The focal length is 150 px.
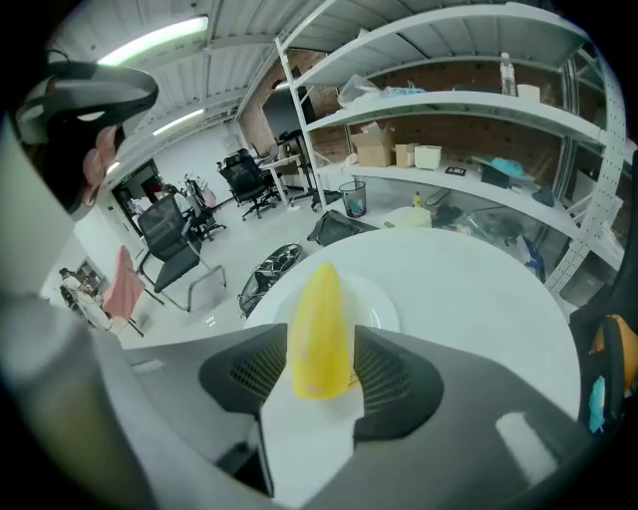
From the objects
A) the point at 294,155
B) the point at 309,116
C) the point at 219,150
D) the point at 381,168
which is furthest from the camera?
the point at 219,150

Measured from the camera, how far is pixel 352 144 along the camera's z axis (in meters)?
1.46

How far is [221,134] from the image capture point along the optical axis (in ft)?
10.87

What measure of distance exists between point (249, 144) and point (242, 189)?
268.1 centimetres

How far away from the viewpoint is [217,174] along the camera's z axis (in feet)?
12.38

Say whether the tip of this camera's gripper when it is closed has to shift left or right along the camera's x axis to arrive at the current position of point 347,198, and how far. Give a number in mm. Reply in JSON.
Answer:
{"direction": "right", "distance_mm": 226}

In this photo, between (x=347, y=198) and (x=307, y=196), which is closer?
(x=347, y=198)

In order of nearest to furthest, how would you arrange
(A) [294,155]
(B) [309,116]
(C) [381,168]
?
1. (C) [381,168]
2. (B) [309,116]
3. (A) [294,155]

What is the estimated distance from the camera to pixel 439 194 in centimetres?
103.4

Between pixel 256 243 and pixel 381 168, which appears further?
pixel 256 243

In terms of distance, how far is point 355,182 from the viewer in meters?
1.23

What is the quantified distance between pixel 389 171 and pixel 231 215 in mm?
3200

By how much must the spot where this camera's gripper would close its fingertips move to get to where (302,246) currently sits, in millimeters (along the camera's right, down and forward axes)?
(-173, -96, 1327)

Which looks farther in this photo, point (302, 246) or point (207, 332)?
point (302, 246)

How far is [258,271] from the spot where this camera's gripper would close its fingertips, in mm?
1087

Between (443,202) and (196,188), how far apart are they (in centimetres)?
315.4

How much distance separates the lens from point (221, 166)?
2.82 meters

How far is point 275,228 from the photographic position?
1.89 metres

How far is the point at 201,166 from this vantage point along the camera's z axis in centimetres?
341.2

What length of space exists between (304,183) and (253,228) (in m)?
1.21

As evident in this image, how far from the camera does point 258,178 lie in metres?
2.31

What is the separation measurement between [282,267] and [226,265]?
3.098 feet

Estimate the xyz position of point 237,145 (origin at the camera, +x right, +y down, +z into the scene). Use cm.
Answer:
(-258.6, -326.1, 371.3)

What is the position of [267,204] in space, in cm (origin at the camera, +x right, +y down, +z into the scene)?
(-98.1, -84.9, 258.8)

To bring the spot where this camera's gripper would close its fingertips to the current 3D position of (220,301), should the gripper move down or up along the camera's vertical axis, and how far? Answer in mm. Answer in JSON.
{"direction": "down", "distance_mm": 387}

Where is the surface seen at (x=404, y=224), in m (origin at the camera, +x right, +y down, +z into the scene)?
(0.422, -0.134, 0.697)

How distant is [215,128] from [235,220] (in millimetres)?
3435
